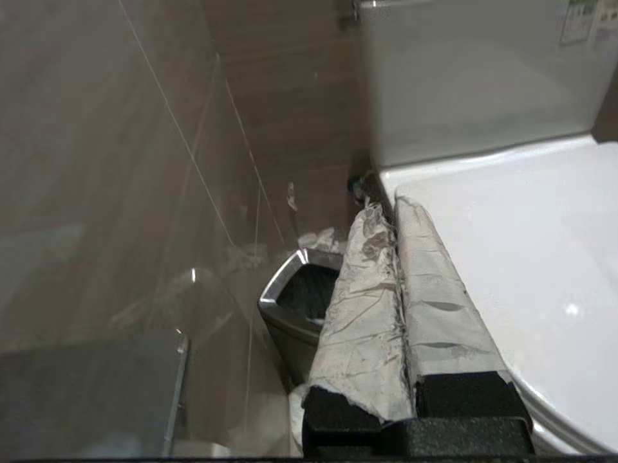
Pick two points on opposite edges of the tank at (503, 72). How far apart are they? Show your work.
Physical size: about 37.5 cm
Edges: (368, 84), (616, 63)
Size in the image = sqrt((616 - 368)^2 + (84 - 63)^2) = 249 px
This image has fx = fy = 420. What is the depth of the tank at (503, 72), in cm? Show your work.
Depth = focal length * physical size / size in the image = 420 * 37.5 / 249 = 63.3 cm
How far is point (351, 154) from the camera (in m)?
1.081
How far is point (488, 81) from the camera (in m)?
0.632
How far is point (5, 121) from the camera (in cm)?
27.6
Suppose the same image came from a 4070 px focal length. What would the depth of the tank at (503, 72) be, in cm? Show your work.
Depth = focal length * physical size / size in the image = 4070 * 37.5 / 249 = 613.0 cm
